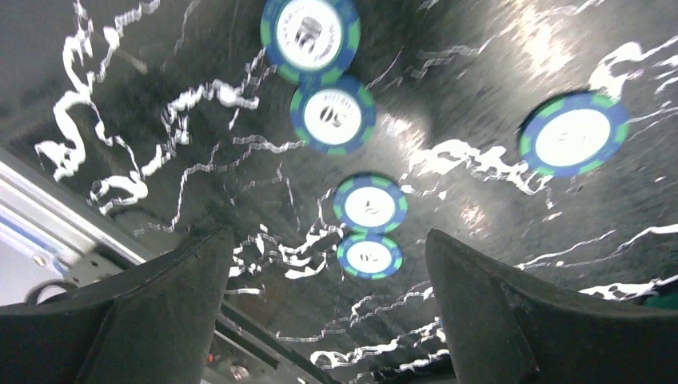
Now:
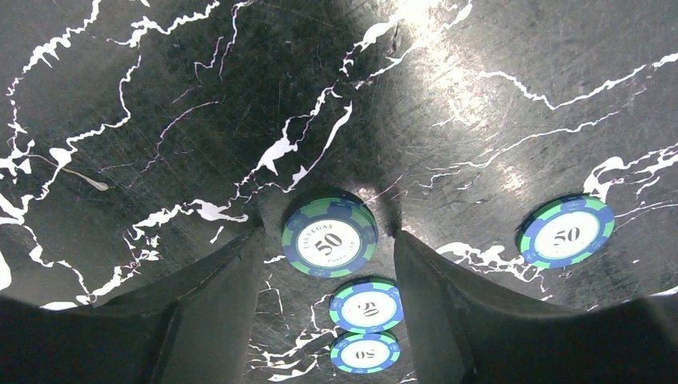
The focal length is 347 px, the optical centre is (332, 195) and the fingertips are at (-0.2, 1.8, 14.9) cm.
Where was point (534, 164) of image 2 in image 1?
[532, 51]
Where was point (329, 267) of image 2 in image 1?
[328, 143]
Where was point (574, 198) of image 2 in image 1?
[578, 94]
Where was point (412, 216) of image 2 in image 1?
[408, 106]
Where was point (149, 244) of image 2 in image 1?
[180, 124]
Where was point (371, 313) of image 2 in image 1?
[372, 211]
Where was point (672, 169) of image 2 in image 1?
out of view
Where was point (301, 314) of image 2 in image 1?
[309, 207]
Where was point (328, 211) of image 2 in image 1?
[336, 83]
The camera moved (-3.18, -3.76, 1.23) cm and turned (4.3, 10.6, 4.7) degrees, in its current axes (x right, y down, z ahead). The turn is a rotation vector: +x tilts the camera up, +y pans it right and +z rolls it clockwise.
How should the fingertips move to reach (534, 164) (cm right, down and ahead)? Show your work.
Same point in image 1: (532, 51)
Lens distortion: small
With the camera's turn undone = (532, 51) rotated by (-4.3, -10.6, -4.7) degrees = (440, 79)
Shift in x = 440 - 534 = -94 px
Pixels from centre = 440 - 332 = 108 px
Depth = (focal length * move right - pixels from centre * move ahead) / shift = (347 * (-3.18) - 108 * 1.23) / (-94) = (-1103.46 - 132.84) / (-94) = -1236.3 / (-94) = 13.2 cm
Right of the camera = (x - centre x) * depth / focal length = (534 - 332) * 13.2 / 347 = 7.7 cm
Down from the camera = (y - centre y) * depth / focal length = (164 - 195) * 13.2 / 347 = -1.2 cm
From the fingertips = (right, down, depth) - fingertips = (7.7, -1.2, 13.2) - (-0.2, 1.8, 14.9) = (7.9, -3.0, -1.7) cm
Between the fingers? no
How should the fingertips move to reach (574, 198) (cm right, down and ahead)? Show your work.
Same point in image 1: (578, 94)
Lens distortion: small
With the camera's turn undone = (578, 94) rotated by (-4.3, -10.6, -4.7) degrees = (482, 115)
Shift in x = 482 - 574 = -92 px
Pixels from centre = 482 - 332 = 150 px
Depth = (focal length * move right - pixels from centre * move ahead) / shift = (347 * (-3.18) - 150 * 1.23) / (-92) = (-1103.46 - 184.5) / (-92) = -1287.96 / (-92) = 14.0 cm
Right of the camera = (x - centre x) * depth / focal length = (574 - 332) * 14.0 / 347 = 9.8 cm
Down from the camera = (y - centre y) * depth / focal length = (198 - 195) * 14.0 / 347 = 0.1 cm
From the fingertips = (right, down, depth) - fingertips = (9.8, 0.1, 14.0) - (-0.2, 1.8, 14.9) = (10.0, -1.7, -0.9) cm
Between the fingers? no
